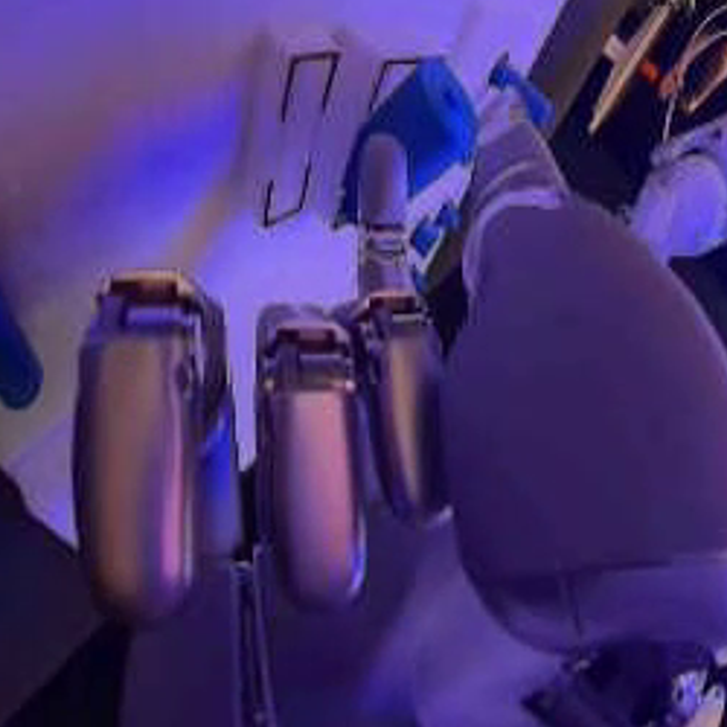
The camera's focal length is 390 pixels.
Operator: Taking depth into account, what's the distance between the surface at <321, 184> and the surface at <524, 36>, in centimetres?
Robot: The distance is about 19.3 cm.
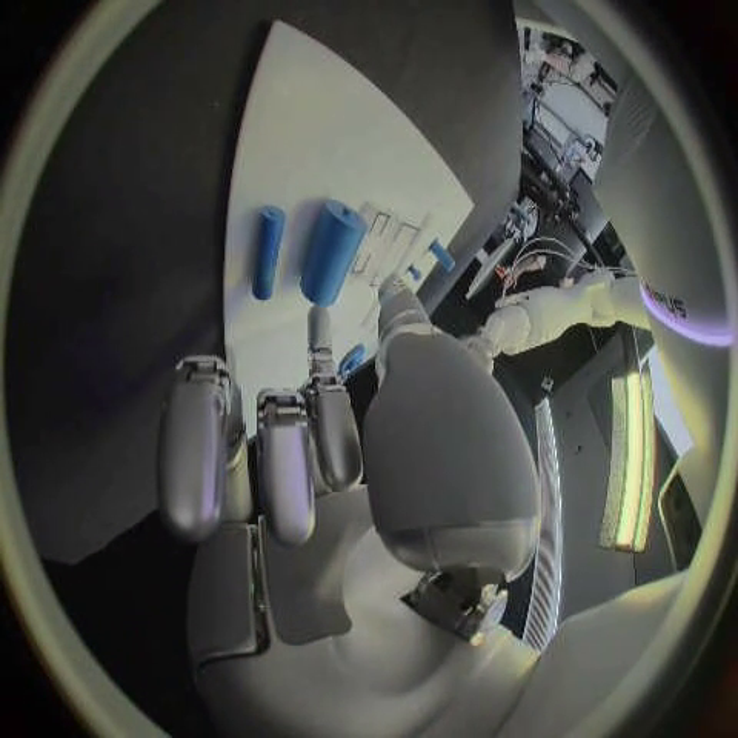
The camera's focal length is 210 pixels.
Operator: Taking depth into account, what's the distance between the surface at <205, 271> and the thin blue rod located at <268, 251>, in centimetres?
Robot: The distance is about 4.3 cm.
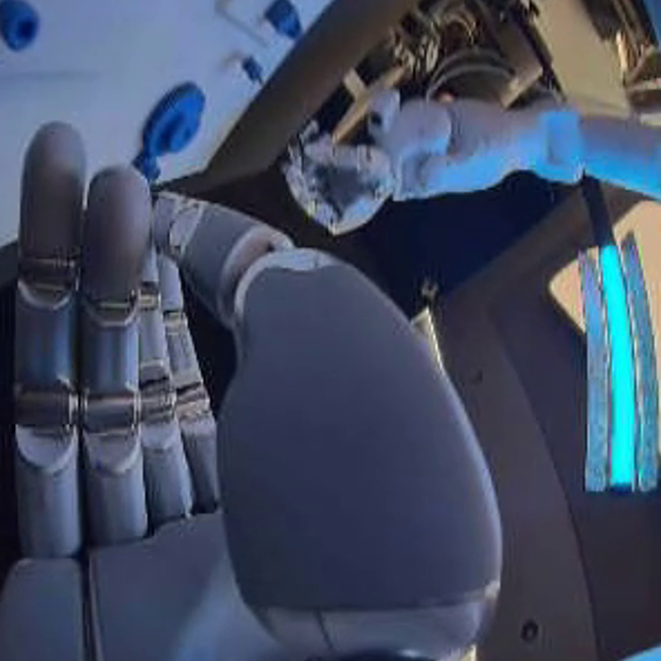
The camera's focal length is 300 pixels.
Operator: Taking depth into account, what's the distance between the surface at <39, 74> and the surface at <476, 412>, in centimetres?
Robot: The distance is about 246.6 cm.
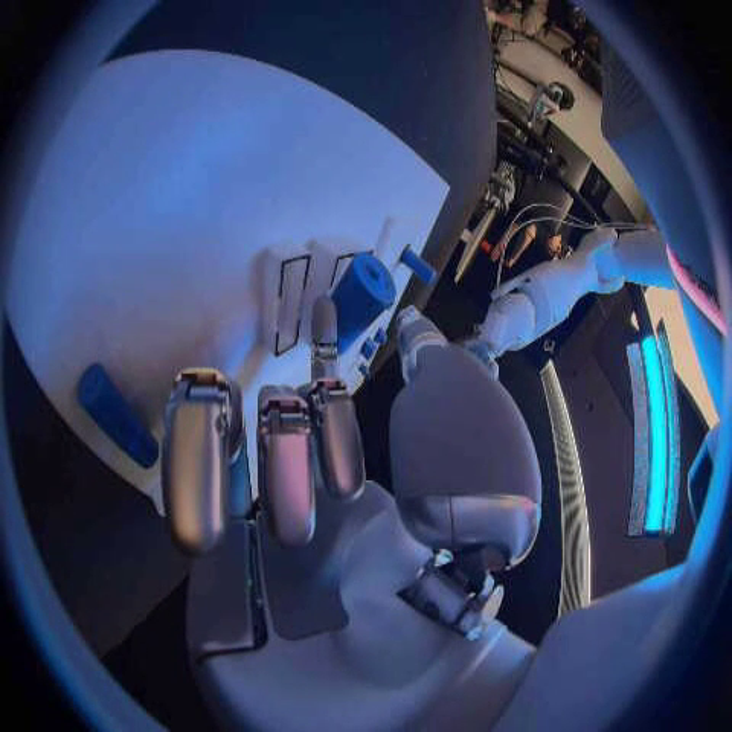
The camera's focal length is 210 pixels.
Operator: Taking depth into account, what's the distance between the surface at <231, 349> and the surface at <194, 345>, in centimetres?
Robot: The distance is about 2.5 cm.
